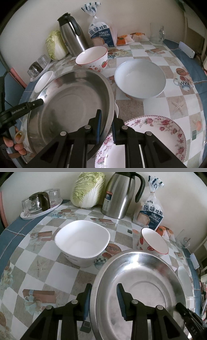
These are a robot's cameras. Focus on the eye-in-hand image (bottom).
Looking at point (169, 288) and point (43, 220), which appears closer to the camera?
point (169, 288)

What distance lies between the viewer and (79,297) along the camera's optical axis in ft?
0.269

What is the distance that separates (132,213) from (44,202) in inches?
18.91

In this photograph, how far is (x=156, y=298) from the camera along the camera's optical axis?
0.483ft

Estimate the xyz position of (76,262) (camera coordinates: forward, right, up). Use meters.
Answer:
(0.173, -0.057, -0.013)

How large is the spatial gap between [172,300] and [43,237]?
418 millimetres

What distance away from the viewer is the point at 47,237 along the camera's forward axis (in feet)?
0.756

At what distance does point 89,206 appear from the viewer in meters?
0.367

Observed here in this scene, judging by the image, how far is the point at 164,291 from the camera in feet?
0.519

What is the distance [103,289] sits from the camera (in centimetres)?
12.9

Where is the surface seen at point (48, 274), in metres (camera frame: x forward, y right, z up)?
(0.169, -0.129, -0.039)

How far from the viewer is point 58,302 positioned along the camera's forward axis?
14.0cm

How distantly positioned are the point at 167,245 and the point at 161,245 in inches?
6.81

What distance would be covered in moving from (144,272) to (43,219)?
16.53 inches

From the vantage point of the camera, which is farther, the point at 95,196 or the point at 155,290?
the point at 95,196

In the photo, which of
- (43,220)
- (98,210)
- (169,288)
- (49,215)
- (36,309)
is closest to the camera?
(36,309)

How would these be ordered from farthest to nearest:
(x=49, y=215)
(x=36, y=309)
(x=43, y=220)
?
(x=49, y=215) > (x=43, y=220) > (x=36, y=309)

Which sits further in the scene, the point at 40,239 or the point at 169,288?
the point at 40,239

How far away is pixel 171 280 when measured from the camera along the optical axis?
163 millimetres

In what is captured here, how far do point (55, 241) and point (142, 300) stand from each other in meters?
0.209

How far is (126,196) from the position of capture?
299 millimetres

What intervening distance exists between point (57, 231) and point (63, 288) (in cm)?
19.5

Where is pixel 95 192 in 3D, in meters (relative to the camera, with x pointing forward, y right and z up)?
(0.302, -0.036, 0.277)
